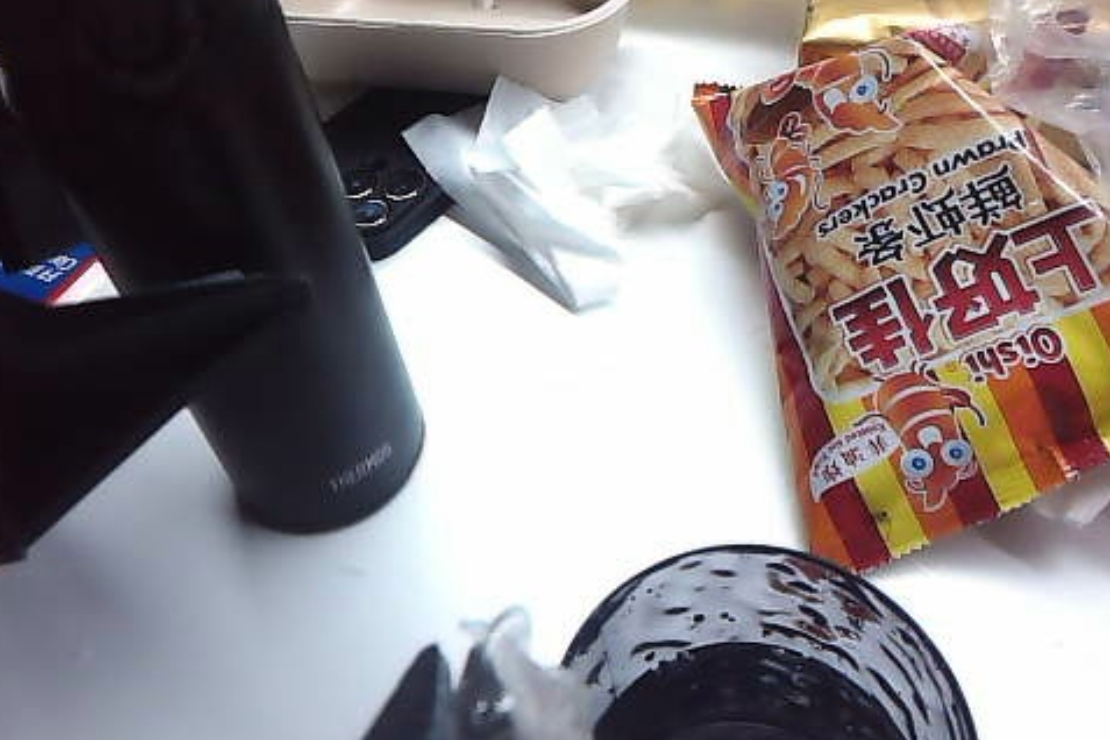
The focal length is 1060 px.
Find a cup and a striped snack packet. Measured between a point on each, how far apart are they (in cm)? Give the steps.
Cup: at (745, 671), depth ≈ 24.8 cm
Striped snack packet: at (978, 340), depth ≈ 30.3 cm
Offset in the image plane ≈ 10.5 cm
Depth offset = 30.3 - 24.8 = 5.5 cm
Distance = sqrt(offset in the image plane^2 + depth offset^2) = sqrt(10.5^2 + 5.5^2) = 11.9 cm
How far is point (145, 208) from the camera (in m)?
0.233
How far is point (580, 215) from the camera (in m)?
0.401
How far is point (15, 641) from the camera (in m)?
0.325
